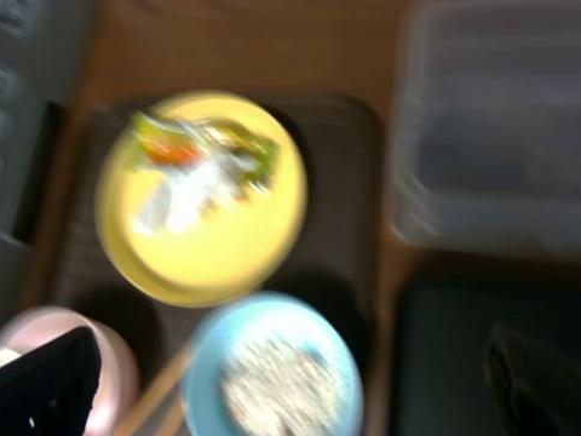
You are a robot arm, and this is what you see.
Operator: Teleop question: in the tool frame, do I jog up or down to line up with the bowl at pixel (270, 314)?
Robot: down
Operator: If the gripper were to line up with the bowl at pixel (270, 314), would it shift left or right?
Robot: left
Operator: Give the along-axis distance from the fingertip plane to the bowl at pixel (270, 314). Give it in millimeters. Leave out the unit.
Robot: 169
